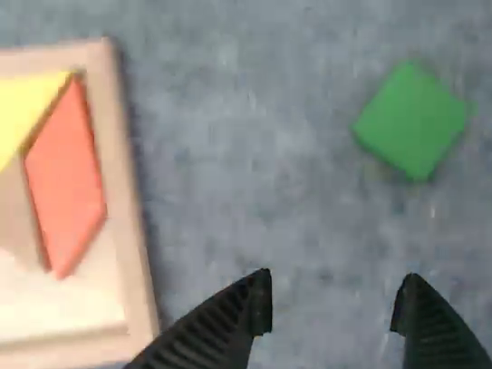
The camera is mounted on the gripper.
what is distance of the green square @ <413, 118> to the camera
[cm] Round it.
From the lens, the green square @ <413, 118> is about 16 cm away.

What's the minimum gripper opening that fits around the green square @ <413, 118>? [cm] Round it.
The breadth of the green square @ <413, 118> is about 4 cm.

